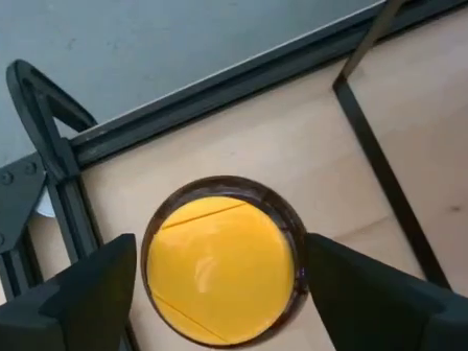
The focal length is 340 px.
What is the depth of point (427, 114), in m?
0.226
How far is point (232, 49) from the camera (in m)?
1.084
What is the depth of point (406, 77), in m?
0.230
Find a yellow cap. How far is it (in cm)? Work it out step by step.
Pixel: (220, 262)
Endpoints: (167, 219), (272, 323)
Span in pixels = sqrt((272 - 167)^2 + (323 - 219)^2) = 148 px
Actual span: about 4.3 cm
Distance = focal length * actual span / span in pixels = 340 * 4.3 / 148 = 9.9 cm
